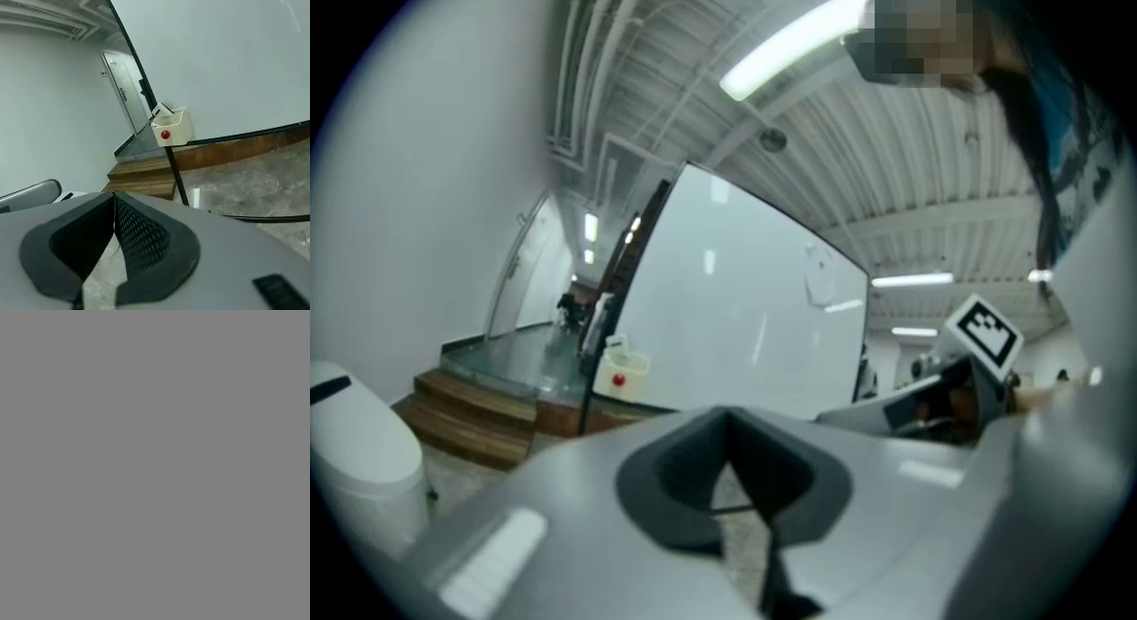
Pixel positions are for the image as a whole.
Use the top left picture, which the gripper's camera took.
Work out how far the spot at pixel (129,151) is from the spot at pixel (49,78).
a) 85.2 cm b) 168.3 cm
b) 168.3 cm

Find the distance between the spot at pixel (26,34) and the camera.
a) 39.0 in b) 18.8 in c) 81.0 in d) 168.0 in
a) 39.0 in

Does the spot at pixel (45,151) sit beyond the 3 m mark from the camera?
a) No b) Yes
a) No

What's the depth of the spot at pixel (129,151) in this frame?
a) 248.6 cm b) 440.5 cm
a) 248.6 cm

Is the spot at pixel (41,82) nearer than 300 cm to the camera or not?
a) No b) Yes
b) Yes

